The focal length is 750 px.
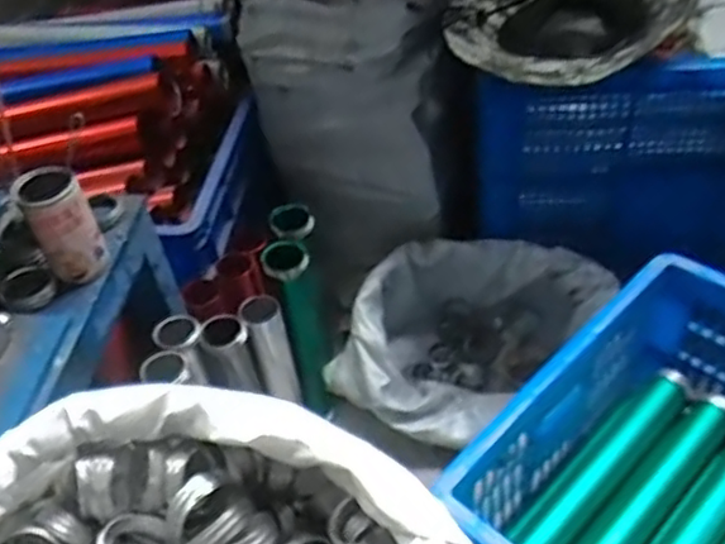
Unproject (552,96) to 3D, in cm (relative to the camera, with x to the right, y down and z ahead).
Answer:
(25.0, -23.0, 101.4)

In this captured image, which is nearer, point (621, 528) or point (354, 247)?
point (621, 528)

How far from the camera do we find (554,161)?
1.10m

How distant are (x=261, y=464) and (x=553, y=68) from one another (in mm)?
659

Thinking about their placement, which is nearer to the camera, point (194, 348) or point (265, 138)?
point (194, 348)

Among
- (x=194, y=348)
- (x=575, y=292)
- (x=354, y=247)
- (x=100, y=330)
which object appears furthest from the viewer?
(x=354, y=247)

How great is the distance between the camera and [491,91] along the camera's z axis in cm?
106.3

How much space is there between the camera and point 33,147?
0.99 m

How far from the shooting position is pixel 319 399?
1186 millimetres

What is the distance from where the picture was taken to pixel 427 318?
1.23m

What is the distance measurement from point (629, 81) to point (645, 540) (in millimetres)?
582

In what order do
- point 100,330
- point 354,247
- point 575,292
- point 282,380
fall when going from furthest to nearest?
point 354,247, point 575,292, point 282,380, point 100,330

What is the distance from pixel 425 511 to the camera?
0.46 meters

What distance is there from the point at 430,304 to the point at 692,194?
1.384ft

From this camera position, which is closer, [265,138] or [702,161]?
[702,161]

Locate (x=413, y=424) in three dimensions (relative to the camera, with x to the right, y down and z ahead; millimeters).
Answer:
(75, 227, 1104)

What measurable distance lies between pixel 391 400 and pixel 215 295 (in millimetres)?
312

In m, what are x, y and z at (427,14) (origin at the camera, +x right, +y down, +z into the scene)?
(0.090, -0.361, 1.087)

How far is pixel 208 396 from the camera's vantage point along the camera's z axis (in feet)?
1.69

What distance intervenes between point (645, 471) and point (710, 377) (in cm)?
14.0

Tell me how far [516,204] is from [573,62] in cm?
26.7

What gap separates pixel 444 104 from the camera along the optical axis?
116.7 centimetres

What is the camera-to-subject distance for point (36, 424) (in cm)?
51.4
